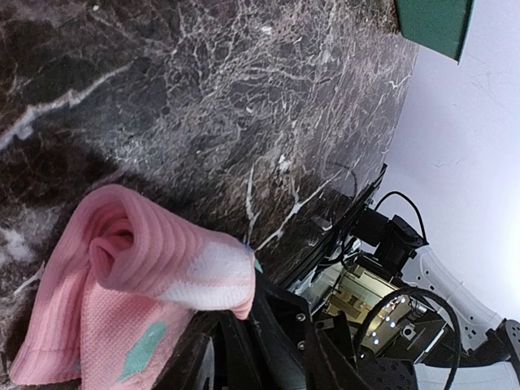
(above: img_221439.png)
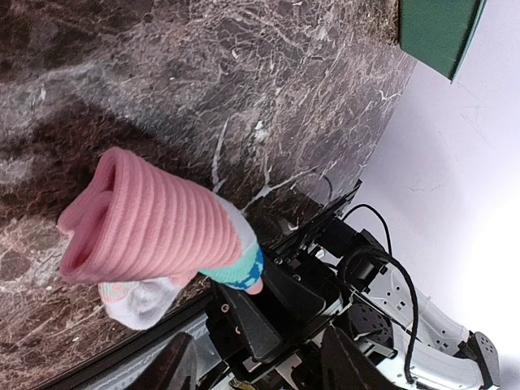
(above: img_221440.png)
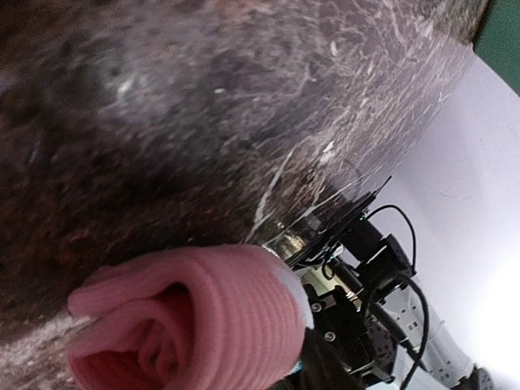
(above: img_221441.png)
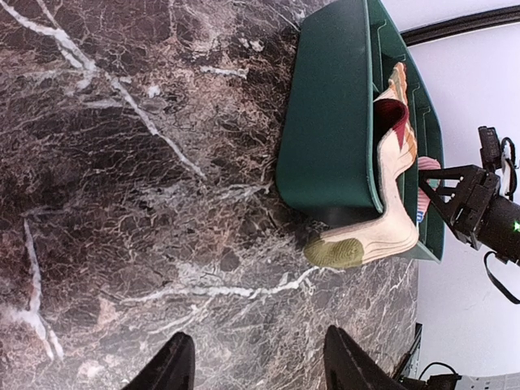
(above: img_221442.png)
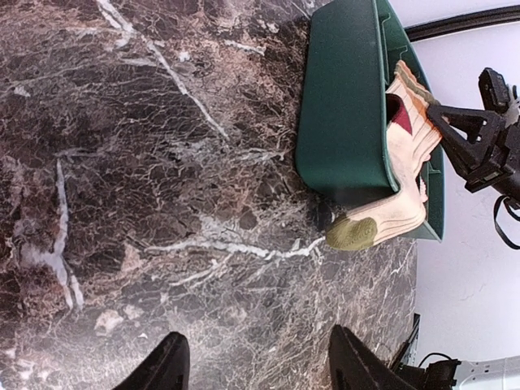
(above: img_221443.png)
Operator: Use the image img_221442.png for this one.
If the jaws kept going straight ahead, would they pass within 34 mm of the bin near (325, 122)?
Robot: Nope.
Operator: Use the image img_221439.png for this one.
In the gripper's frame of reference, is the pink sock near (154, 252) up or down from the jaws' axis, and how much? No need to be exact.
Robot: Up: 39 mm.
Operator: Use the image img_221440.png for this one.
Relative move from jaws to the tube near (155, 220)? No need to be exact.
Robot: Left: 31 mm, up: 45 mm and forward: 8 mm.
